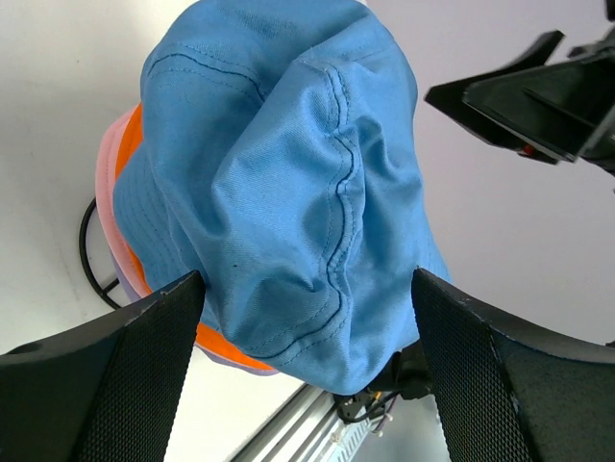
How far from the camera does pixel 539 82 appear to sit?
0.743ft

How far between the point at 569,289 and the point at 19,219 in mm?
848

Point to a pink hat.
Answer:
[109, 192]

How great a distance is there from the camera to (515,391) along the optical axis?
7.4 centimetres

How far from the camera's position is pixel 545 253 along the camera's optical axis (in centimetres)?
72.3

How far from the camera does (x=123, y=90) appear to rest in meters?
0.371

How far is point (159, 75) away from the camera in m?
0.140

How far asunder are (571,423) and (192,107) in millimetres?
143

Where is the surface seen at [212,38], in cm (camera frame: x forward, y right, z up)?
(14.9, -3.7, 7.6)

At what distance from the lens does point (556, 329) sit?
74.0cm

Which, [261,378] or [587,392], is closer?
[587,392]

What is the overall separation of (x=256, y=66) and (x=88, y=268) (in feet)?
0.788

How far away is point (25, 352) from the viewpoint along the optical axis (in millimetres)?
72

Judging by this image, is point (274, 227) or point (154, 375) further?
point (274, 227)

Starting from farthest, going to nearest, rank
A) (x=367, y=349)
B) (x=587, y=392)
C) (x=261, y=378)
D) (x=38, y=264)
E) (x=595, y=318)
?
1. (x=595, y=318)
2. (x=261, y=378)
3. (x=38, y=264)
4. (x=367, y=349)
5. (x=587, y=392)

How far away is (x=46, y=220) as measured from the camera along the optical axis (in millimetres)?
291

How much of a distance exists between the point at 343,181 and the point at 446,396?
81 mm

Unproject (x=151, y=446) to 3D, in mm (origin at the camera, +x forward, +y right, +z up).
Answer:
(100, -42, -58)
